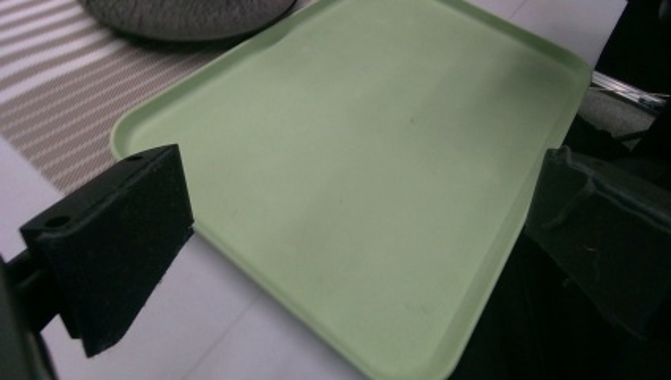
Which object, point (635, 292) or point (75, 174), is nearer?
point (635, 292)

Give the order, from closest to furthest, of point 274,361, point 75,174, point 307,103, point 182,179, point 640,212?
point 640,212
point 182,179
point 274,361
point 75,174
point 307,103

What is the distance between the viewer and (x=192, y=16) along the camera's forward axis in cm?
31.4

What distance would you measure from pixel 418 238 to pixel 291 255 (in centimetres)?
8.4

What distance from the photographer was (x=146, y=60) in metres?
0.29

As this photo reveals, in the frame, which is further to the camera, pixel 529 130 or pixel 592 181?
pixel 529 130

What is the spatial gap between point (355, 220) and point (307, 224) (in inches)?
1.24

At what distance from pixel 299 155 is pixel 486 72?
214mm

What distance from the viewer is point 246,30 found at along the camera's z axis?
12.01 inches

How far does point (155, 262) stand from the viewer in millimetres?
75

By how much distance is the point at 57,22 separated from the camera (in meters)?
0.30

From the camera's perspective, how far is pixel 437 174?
0.26 metres

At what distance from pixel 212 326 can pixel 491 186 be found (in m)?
0.21

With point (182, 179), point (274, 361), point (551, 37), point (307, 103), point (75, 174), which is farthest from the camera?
point (551, 37)

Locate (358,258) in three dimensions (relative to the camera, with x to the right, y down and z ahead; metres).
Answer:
(0.015, 0.043, 0.214)

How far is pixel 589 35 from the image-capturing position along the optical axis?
40.0 centimetres

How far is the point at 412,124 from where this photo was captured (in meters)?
0.28

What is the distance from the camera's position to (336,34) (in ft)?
1.11

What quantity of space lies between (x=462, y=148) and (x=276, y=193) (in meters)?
0.15

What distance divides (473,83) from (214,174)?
0.25 metres

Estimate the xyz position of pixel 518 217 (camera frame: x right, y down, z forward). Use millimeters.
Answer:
(130, 20, 240)

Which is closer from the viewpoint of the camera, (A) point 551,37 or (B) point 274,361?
(B) point 274,361

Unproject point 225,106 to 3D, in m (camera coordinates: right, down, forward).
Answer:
(-0.085, -0.065, 0.269)
